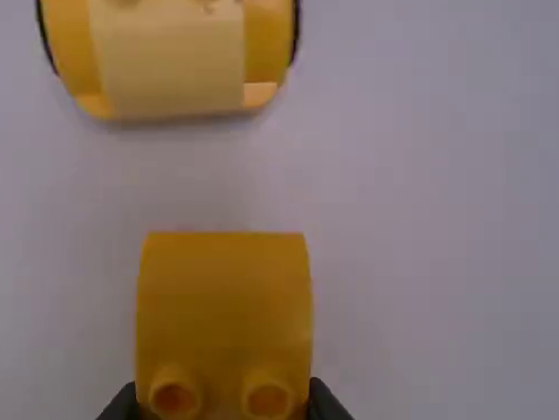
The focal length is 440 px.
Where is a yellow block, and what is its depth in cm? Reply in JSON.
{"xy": [226, 299], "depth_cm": 8.1}
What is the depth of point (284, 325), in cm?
8.1
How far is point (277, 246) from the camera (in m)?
0.089
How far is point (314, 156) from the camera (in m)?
0.135
